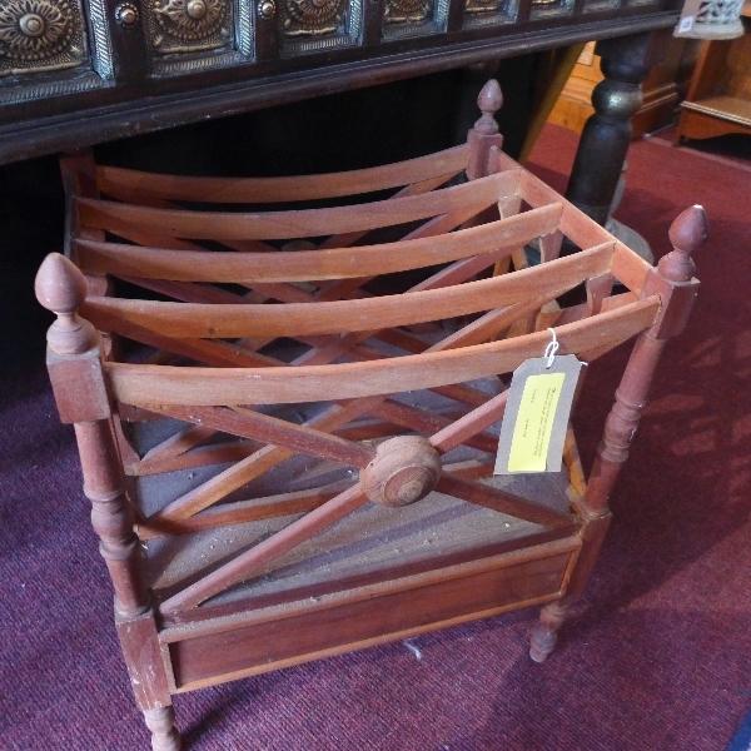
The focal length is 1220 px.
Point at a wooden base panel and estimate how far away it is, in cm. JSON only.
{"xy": [369, 616], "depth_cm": 113.2}
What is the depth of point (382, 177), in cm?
127.8
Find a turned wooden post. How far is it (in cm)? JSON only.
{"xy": [627, 413], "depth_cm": 108.3}
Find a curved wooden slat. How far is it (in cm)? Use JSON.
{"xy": [368, 371], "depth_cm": 92.9}
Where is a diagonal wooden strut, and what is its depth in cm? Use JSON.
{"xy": [274, 432], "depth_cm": 95.8}
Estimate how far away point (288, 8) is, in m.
1.143
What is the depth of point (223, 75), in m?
1.120
